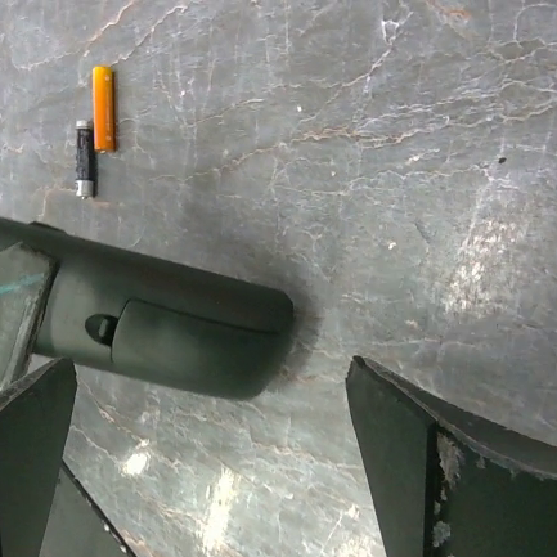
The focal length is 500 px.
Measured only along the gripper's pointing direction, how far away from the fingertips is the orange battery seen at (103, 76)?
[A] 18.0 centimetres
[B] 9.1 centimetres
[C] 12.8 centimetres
A

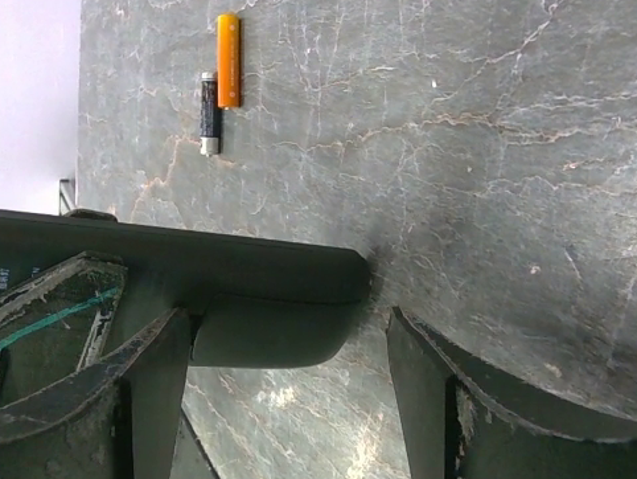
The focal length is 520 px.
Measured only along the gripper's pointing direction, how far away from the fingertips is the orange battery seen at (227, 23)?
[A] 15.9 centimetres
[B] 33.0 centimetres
A

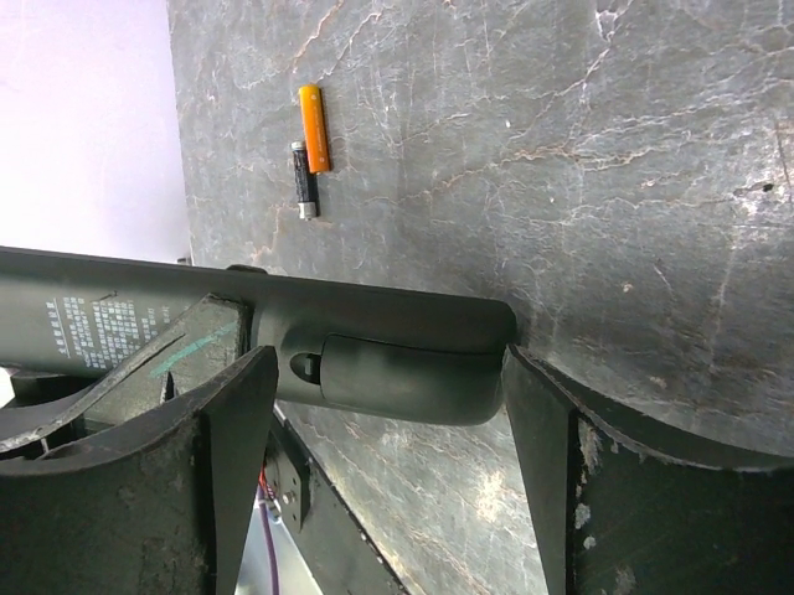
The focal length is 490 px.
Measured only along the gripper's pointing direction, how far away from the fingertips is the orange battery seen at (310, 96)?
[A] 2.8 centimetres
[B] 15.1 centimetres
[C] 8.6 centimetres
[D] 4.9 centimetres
B

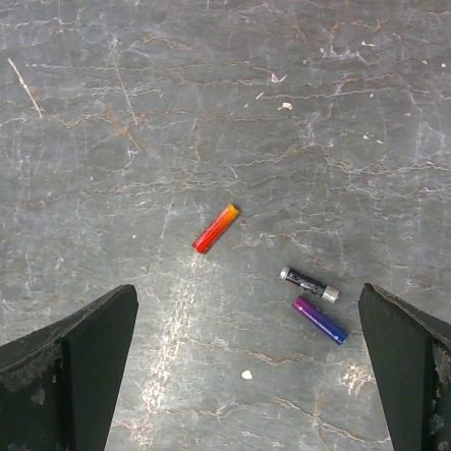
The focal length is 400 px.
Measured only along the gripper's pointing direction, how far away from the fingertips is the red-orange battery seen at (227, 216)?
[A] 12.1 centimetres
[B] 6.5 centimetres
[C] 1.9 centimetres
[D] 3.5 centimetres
A

